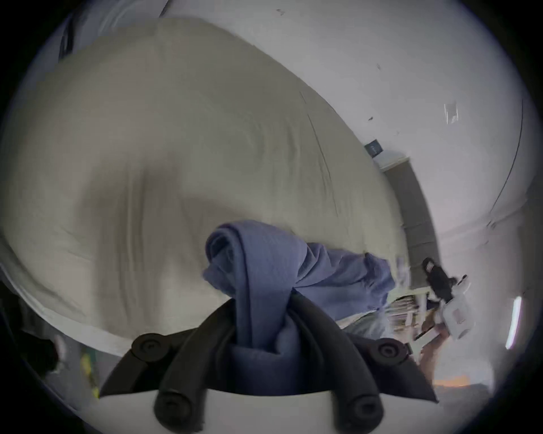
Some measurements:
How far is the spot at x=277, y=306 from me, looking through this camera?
7.9 centimetres

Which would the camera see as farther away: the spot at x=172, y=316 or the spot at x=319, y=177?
The spot at x=319, y=177

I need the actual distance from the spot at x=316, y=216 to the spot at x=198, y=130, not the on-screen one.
27.8 centimetres

